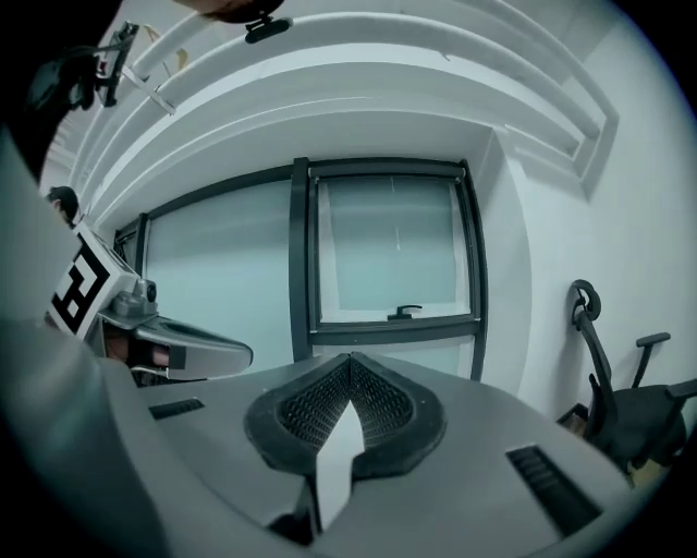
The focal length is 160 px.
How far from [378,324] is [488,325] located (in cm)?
54.6

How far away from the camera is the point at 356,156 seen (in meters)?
0.745

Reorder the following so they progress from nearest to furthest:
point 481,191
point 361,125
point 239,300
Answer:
point 361,125
point 481,191
point 239,300

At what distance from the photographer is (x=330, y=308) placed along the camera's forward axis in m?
0.791

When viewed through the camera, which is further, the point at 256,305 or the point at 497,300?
the point at 256,305

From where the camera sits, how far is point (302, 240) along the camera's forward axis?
2.320 feet

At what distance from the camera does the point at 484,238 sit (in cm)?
66.0

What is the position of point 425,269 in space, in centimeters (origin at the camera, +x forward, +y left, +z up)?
(76.2, -36.7, 3.0)

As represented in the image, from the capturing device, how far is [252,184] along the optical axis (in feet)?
2.659

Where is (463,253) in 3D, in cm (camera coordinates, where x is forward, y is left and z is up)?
(74.1, -57.8, 11.5)

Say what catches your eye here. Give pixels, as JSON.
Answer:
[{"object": "black chair", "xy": [611, 410]}, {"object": "dark-framed window", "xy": [392, 245]}]

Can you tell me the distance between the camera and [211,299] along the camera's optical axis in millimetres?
805

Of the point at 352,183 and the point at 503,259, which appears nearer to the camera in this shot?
the point at 503,259

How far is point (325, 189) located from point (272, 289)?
579 mm

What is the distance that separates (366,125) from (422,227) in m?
0.530

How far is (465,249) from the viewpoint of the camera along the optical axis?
0.735 meters

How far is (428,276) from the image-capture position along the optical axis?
0.760m

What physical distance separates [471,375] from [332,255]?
0.995 m
